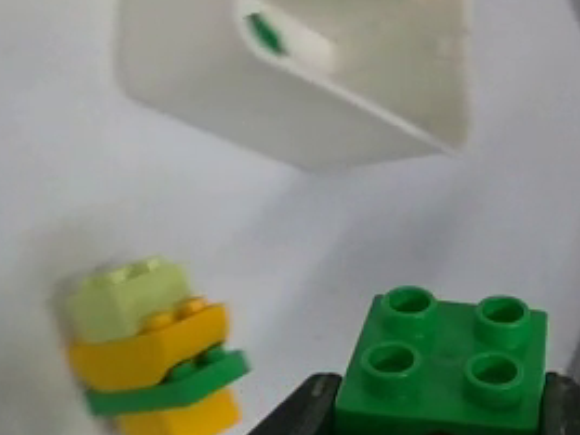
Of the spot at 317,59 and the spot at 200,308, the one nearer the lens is the spot at 200,308.
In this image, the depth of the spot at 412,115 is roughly 435 millimetres.
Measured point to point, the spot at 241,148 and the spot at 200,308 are 129 millimetres apart.
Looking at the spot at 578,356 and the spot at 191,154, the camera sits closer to the spot at 191,154.
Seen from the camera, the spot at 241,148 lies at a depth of 432 millimetres.
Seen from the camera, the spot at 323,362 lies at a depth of 438 millimetres.
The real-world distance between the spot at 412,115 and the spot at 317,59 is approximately 72 millimetres.
